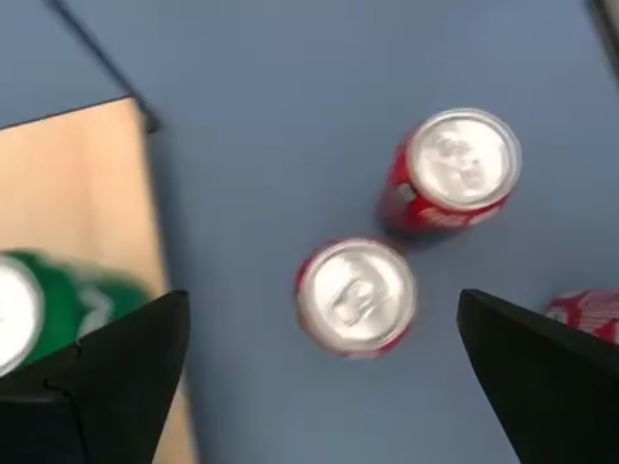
Determine whether the surface at (160,23) or the surface at (589,389) is closer to the camera.
the surface at (589,389)
distance from camera to the surface at (240,44)? Write numbers in words.
thirty-eight centimetres
How much is the distance from the surface at (240,44) to the surface at (163,124)? Write numbers in words.
ten centimetres
Where along the depth axis is the surface at (489,262), counting from the camera? Write numbers in words.
thirty-four centimetres
Looking at this photo, what's the depth of the surface at (163,124)? Write numbers in words.
thirty-six centimetres
Give me the range from the camera to the surface at (561,31). Write numbers in words.
thirty-eight centimetres
Depth of the surface at (610,74) from the viewer? Write numbers in words.
thirty-seven centimetres
